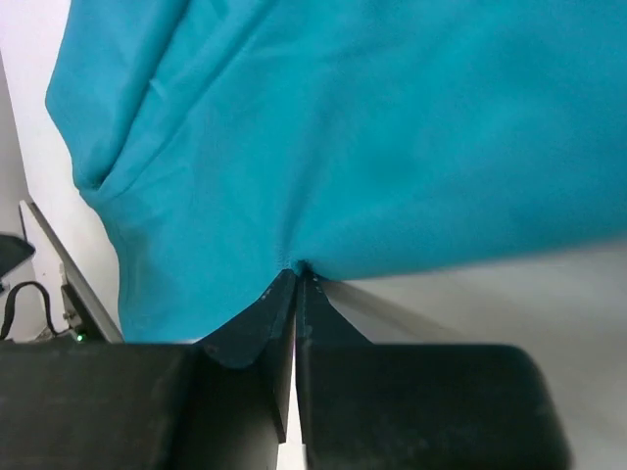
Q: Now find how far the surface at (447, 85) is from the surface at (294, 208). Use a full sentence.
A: Going straight from the surface at (294, 208) to the surface at (447, 85) covers 0.066 metres.
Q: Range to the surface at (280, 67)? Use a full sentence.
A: From where the picture was taken, the surface at (280, 67) is about 0.130 metres away.
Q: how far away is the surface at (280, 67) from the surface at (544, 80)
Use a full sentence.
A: The distance from the surface at (544, 80) to the surface at (280, 67) is 0.082 metres.
